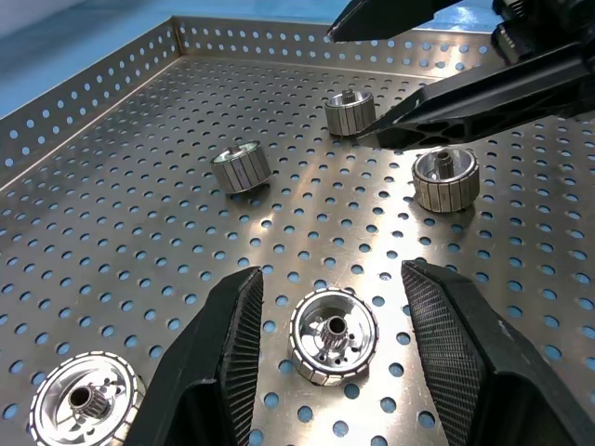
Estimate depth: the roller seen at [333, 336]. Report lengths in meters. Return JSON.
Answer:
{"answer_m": 0.155}
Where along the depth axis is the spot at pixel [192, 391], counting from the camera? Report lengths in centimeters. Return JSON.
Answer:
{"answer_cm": 6.1}
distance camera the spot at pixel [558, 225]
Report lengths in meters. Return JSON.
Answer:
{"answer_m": 0.203}
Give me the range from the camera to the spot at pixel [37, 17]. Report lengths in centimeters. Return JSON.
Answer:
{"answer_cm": 49.5}
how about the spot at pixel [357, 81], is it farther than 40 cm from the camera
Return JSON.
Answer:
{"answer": false}
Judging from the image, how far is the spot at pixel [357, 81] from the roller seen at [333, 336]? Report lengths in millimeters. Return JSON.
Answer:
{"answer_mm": 259}
